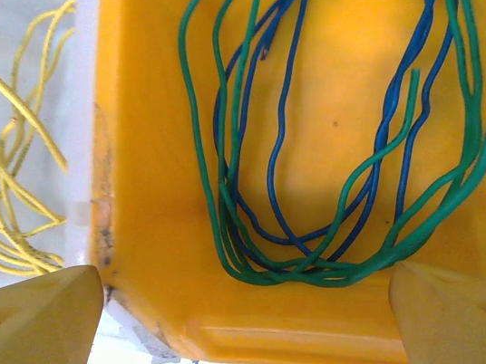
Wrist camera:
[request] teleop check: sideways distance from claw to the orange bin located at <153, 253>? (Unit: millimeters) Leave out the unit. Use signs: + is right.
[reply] -32
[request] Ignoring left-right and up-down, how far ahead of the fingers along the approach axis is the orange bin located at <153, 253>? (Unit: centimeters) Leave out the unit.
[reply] 3
